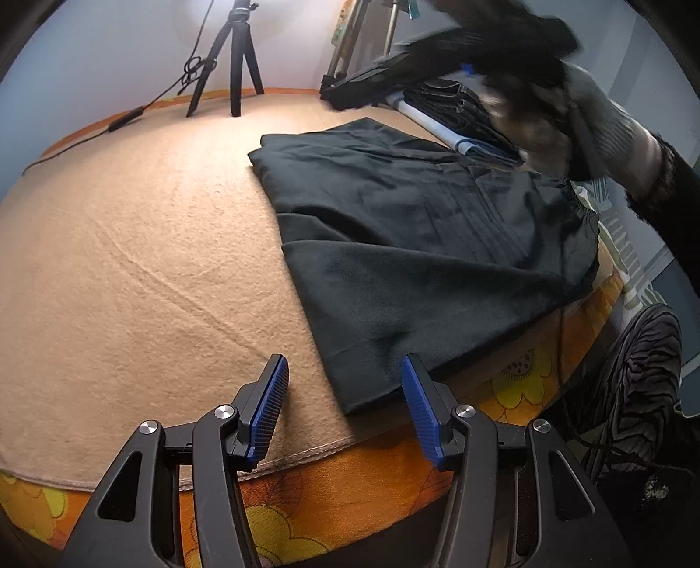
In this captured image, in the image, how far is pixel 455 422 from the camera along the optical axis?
70 millimetres

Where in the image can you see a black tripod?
(236, 57)

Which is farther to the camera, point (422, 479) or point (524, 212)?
point (524, 212)

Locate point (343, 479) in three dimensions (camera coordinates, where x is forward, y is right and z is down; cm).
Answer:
(10.0, -0.1, 8.6)

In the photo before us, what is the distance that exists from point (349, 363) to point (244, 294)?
70mm

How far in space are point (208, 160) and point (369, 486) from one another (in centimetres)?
28.2

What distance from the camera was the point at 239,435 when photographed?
6.5 centimetres

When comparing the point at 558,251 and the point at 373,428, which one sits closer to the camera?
the point at 373,428

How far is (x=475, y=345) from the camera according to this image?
0.448ft

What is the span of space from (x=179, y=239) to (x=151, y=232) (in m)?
0.027

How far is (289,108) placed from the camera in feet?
1.094

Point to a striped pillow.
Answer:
[621,236]

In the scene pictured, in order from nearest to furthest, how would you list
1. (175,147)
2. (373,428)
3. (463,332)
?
(373,428) → (463,332) → (175,147)

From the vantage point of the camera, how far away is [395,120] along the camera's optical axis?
0.397 meters

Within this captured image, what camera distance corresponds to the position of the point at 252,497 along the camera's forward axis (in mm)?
86

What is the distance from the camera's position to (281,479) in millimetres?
95

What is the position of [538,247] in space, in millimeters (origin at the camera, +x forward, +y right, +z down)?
(230, 204, -45)

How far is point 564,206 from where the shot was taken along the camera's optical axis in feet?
0.865

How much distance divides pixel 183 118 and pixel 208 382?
1.194ft
